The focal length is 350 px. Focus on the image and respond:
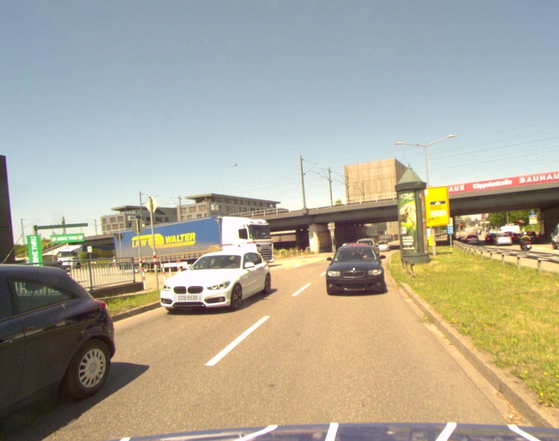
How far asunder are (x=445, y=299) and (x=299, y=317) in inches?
138

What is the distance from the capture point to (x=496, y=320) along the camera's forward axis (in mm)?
5461

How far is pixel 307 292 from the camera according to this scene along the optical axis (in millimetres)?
11810

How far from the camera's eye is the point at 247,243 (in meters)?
25.5

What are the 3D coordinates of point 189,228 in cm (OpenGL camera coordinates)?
(-680, -73, -2926)

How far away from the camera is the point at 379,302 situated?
8.83 m

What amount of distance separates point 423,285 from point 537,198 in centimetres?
3623

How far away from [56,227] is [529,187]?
1648 inches

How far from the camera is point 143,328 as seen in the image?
7858 millimetres

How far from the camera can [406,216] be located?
58.2 ft

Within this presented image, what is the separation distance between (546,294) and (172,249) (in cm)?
2741

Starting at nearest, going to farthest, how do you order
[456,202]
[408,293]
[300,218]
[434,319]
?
1. [434,319]
2. [408,293]
3. [456,202]
4. [300,218]

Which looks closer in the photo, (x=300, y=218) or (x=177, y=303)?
(x=177, y=303)

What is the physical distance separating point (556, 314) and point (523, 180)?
37.7 metres

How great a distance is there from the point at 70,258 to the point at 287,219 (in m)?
36.6

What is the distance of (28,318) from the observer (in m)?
3.78

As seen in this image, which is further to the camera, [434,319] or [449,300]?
[449,300]

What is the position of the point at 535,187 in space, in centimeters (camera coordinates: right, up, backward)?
(2834, 373, -3476)

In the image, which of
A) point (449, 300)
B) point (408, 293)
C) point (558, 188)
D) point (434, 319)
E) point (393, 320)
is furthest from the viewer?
point (558, 188)

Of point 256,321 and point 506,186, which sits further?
point 506,186

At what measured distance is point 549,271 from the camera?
1344 cm

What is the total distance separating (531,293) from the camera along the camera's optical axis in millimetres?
8086

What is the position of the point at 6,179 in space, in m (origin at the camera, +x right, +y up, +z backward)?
(-14.36, 2.07, -21.73)
